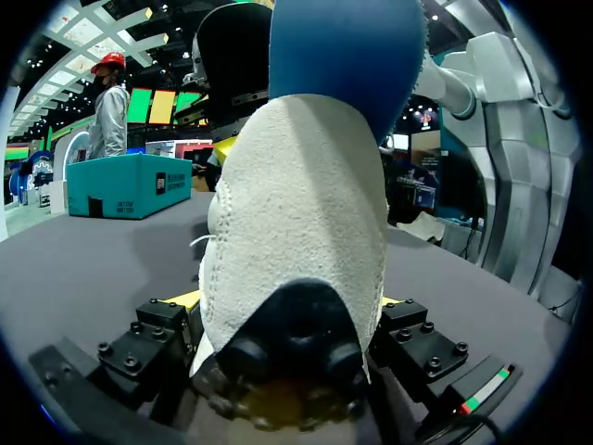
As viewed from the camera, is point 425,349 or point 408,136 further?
point 408,136

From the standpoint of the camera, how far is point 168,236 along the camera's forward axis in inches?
10.44

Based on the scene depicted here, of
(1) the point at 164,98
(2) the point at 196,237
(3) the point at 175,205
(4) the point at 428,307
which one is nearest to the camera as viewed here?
(4) the point at 428,307

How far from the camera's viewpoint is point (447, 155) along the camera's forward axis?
877mm

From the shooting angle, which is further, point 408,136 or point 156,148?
point 156,148

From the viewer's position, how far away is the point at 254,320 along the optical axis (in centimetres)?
4.4

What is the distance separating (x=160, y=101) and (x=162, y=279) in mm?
7385

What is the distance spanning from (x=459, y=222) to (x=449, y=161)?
15.26 inches

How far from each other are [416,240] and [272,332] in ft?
1.356

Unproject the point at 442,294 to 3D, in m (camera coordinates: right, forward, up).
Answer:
(0.165, 0.154, -0.078)

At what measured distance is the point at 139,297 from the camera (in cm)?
11.9

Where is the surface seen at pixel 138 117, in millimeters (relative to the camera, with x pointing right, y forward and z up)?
(-5090, 4385, 3513)

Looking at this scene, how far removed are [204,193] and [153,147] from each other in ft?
21.330

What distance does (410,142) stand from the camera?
154.86 inches

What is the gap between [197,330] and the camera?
0.245ft

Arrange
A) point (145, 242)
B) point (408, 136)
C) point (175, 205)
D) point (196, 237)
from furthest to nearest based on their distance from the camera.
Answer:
1. point (408, 136)
2. point (175, 205)
3. point (196, 237)
4. point (145, 242)

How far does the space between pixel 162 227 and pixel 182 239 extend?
3.41 inches

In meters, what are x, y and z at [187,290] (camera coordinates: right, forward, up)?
(-0.089, 0.147, -0.060)

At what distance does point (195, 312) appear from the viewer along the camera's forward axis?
7.6 cm

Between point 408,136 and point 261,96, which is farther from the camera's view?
point 408,136

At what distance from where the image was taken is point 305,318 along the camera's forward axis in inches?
1.69

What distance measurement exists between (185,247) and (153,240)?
0.064m

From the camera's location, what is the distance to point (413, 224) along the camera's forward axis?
2074mm
